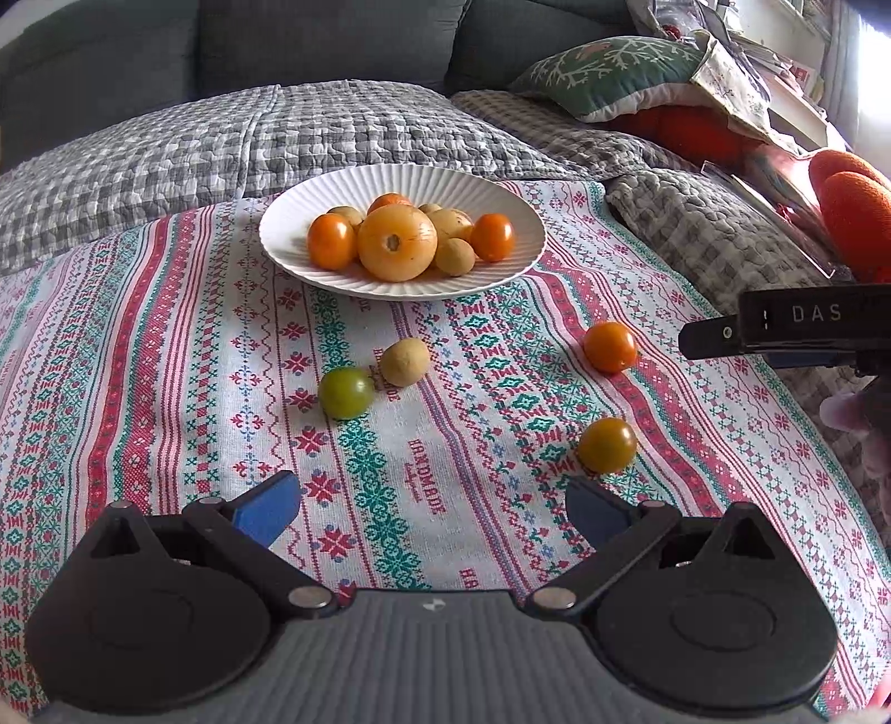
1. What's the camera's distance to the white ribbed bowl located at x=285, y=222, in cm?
Estimated at 28.2 centimeters.
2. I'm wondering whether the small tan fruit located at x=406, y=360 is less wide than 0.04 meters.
Yes
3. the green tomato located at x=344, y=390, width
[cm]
Best guess: 2.8 centimeters.
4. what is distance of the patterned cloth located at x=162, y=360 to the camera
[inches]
I'd say 8.4 inches.
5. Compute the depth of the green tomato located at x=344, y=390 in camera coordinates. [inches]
I'd say 7.9 inches.
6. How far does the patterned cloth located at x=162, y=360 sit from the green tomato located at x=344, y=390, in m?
About 0.123 meters apart.
